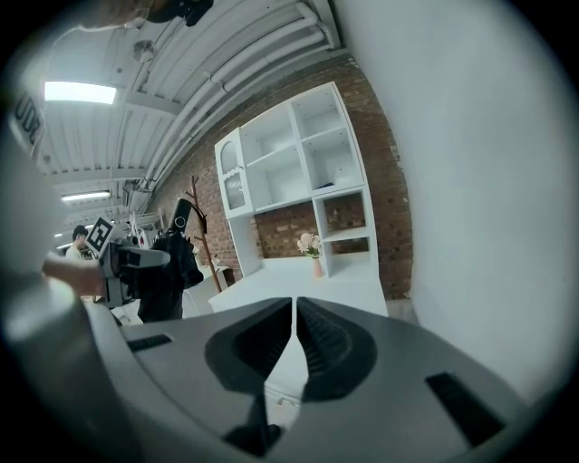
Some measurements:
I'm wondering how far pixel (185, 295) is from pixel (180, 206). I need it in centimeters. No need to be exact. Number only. 163
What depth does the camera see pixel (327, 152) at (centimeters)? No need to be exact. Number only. 84
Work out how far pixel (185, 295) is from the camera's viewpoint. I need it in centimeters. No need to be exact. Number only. 127
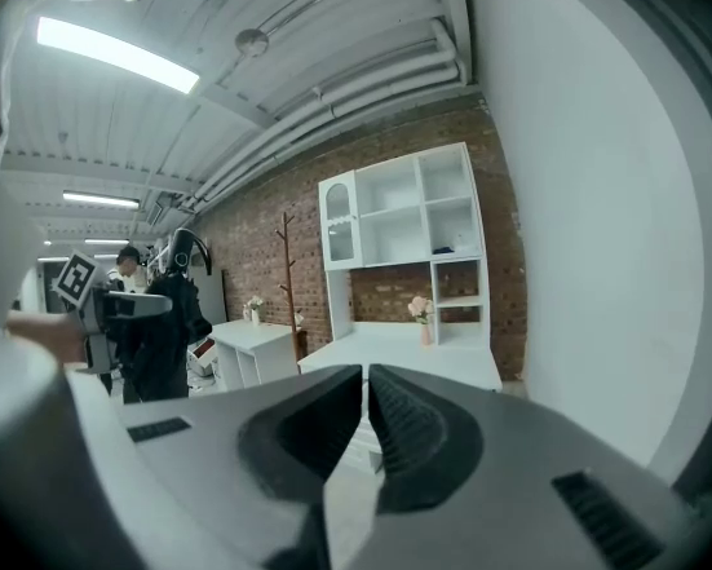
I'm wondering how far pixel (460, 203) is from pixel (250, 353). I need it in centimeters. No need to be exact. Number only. 183
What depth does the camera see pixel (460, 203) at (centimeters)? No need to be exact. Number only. 98
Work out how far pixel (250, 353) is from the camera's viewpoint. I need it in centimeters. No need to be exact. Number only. 144
